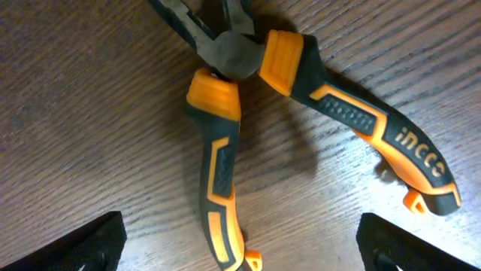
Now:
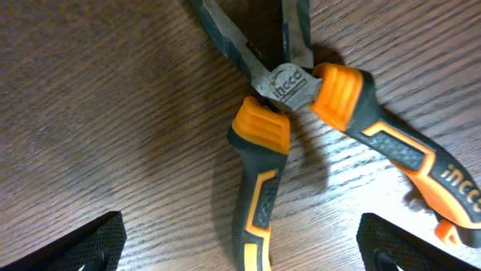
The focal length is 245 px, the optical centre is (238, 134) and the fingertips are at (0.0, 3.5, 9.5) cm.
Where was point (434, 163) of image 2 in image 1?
[386, 126]
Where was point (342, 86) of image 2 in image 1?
[282, 49]
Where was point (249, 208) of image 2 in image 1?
[208, 177]
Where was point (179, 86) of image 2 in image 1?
[139, 63]
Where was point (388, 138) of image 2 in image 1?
[336, 102]
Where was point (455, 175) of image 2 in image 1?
[409, 139]
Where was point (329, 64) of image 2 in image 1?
[273, 30]
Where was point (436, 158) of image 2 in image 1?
[387, 121]
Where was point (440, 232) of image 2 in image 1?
[407, 201]
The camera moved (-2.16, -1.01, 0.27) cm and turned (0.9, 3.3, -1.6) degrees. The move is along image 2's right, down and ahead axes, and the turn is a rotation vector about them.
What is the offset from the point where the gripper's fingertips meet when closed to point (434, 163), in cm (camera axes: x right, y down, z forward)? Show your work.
Same point in image 1: (386, 126)
Lens distortion: small
Without the rotation = (386, 126) rotated by (-0.9, -3.3, 1.6) degrees = (367, 134)
Disparity in x = 367 - 434 = -67 px
Pixels from centre = 367 - 238 = 129 px
Depth = (focal length * move right - pixels from centre * move ahead) / disparity = (245 * (-2.16) - 129 * 0.27) / (-67) = (-529.2 - 34.83) / (-67) = -564.03 / (-67) = 8.4 cm
Right of the camera = (x - centre x) * depth / focal length = (434 - 238) * 8.4 / 245 = 6.7 cm
Down from the camera = (y - centre y) * depth / focal length = (163 - 134) * 8.4 / 245 = 1.0 cm
From the fingertips = (right, down, depth) - fingertips = (6.7, 1.0, 8.4) - (0.0, 3.5, 9.5) = (6.7, -2.5, -1.1) cm
Between the fingers? no
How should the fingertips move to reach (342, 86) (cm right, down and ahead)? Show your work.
Same point in image 1: (282, 49)
Lens distortion: small
Without the rotation = (282, 49) rotated by (-0.9, -3.3, 1.6) degrees = (270, 55)
Disparity in x = 270 - 342 = -72 px
Pixels from centre = 270 - 238 = 32 px
Depth = (focal length * move right - pixels from centre * move ahead) / disparity = (245 * (-2.16) - 32 * 0.27) / (-72) = (-529.2 - 8.64) / (-72) = -537.84 / (-72) = 7.5 cm
Right of the camera = (x - centre x) * depth / focal length = (342 - 238) * 7.5 / 245 = 3.2 cm
Down from the camera = (y - centre y) * depth / focal length = (86 - 134) * 7.5 / 245 = -1.5 cm
From the fingertips = (right, down, depth) - fingertips = (3.2, -1.5, 7.5) - (0.0, 3.5, 9.5) = (3.2, -5.0, -2.0) cm
Between the fingers? no
